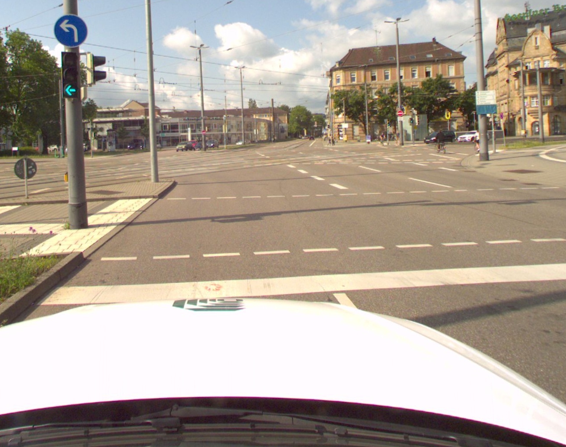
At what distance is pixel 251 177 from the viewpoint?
1769 cm

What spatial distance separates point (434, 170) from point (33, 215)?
1713 cm

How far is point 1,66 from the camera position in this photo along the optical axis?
48825mm

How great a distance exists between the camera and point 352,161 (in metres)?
26.5

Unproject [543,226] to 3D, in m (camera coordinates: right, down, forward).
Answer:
(4.27, -0.04, 8.35)

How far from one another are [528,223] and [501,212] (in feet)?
3.42

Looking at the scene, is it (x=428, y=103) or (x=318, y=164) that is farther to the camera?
(x=428, y=103)

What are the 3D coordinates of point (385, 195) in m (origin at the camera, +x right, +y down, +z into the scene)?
(2.67, -0.78, 12.35)

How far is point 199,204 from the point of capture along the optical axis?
34.3 ft

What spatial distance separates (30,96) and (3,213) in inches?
2295

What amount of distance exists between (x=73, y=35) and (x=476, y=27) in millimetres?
23605

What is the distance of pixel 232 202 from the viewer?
430 inches

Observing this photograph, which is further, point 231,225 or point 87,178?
point 87,178

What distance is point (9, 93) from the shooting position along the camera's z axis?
53.9 m

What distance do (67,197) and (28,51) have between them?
205 feet

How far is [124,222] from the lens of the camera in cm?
791

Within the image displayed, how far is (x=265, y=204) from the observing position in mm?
10609

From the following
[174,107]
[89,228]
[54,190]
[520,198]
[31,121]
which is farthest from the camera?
[31,121]

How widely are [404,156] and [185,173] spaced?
16916mm

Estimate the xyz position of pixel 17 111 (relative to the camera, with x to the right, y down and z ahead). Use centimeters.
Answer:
(-3988, -1590, 5723)

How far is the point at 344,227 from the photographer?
7.98 meters

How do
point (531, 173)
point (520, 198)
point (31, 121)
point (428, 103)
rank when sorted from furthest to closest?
point (428, 103) → point (31, 121) → point (531, 173) → point (520, 198)

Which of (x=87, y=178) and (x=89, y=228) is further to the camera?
(x=87, y=178)
